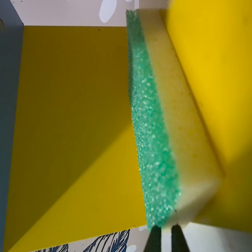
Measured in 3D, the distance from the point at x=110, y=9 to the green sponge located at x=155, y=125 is 367 mm.
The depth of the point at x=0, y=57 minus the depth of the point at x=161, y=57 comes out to 81 mm.
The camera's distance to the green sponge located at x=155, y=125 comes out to 81 mm.
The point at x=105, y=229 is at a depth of 149 mm.
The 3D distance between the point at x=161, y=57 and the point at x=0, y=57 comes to 141 mm.
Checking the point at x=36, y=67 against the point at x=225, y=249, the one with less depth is the point at x=225, y=249.
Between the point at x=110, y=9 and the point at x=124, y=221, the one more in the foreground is the point at x=124, y=221.
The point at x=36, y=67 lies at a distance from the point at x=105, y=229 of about 153 mm.
